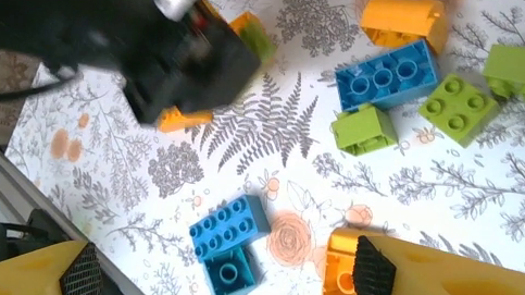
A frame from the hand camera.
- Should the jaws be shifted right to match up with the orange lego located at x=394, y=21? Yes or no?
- yes
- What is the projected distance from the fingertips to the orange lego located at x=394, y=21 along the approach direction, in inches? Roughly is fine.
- Approx. 8 in.
